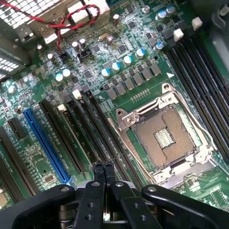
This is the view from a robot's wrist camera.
Width of the bare processor socket @ 165,136 please. (in mm) Answer: approximately 77mm
How far away from the viewer does the bare processor socket @ 165,136 sit? (in mm) Answer: approximately 203mm
